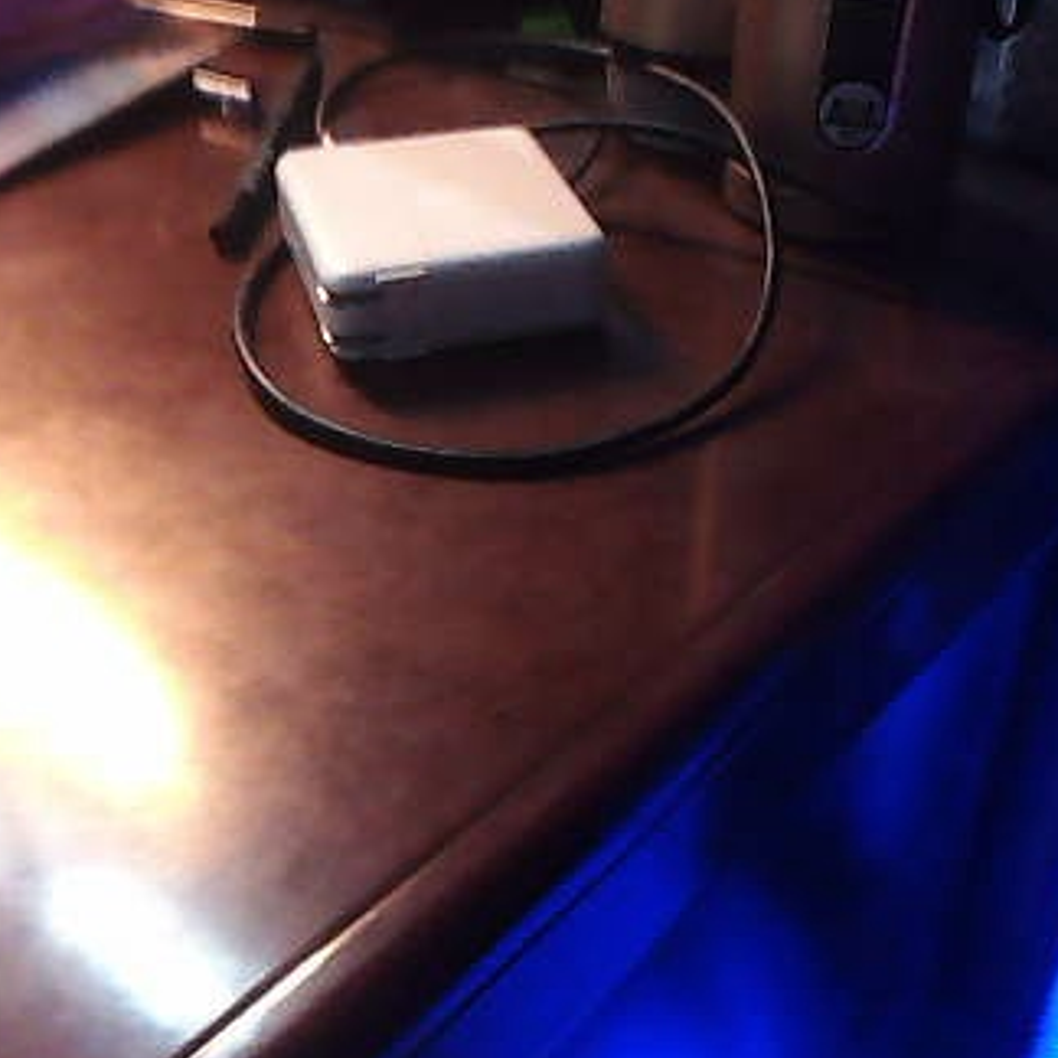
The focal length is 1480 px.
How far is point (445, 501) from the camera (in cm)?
35.6
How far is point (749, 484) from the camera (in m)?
0.364
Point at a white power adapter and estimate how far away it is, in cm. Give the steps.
Position in the image: (432, 240)
Edge pixels: (296, 260), (594, 223)
Size in pixels = √((594 − 296)² + (260 − 223)²) = 300 px
Actual size ≈ 8.2 cm
Distance from the camera = focal length × actual size ÷ size in pixels = 1480 × 8.2 ÷ 300 = 40.5 cm
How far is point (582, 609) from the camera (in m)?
0.324
